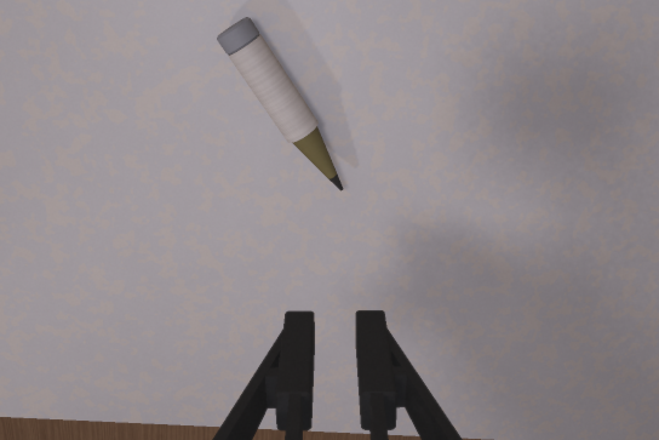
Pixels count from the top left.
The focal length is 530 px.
(1) Pixel <632, 251>, left or right of the fingertips, and how much? Round it.
Solution: right by 16 centimeters
(2) Does the hand have to go higher or lower in its camera image to point at the marker?
Solution: up
(3) I'm teleoperating. How do I nudge the gripper in its own frame to get to pixel <124, 113>? Round it.
Solution: left by 10 centimeters / up by 1 centimeter / forward by 14 centimeters
